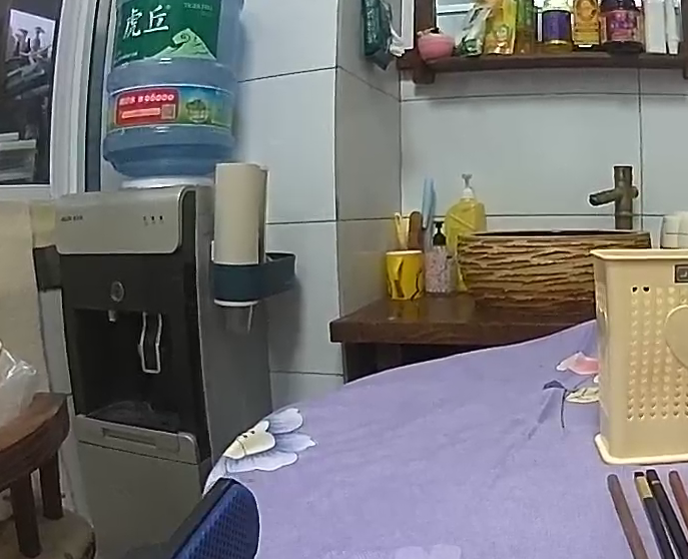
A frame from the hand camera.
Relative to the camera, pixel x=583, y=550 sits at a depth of 298 mm.
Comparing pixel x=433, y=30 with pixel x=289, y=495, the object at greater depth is pixel x=433, y=30.
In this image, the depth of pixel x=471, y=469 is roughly 426 mm.
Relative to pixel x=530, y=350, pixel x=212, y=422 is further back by 324 mm.
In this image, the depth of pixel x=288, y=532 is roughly 356 mm.
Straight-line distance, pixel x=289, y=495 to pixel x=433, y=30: 1301 mm.
